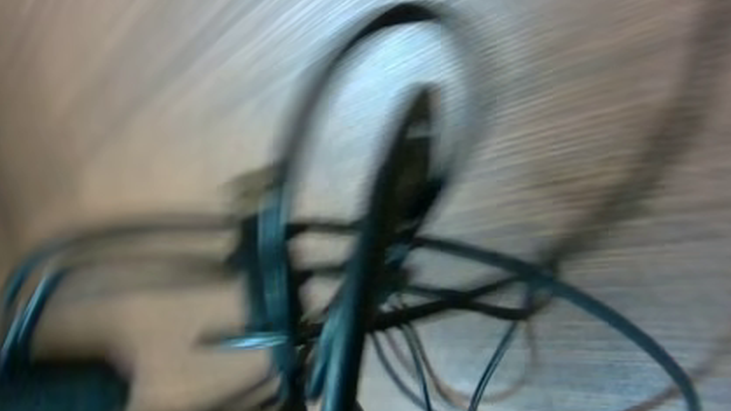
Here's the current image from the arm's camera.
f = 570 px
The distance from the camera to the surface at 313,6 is 295 millimetres.
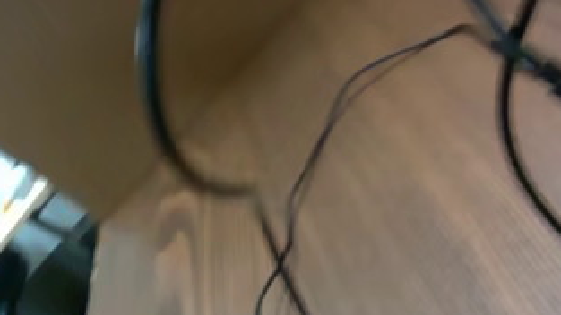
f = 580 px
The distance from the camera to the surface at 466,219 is 331 millimetres.
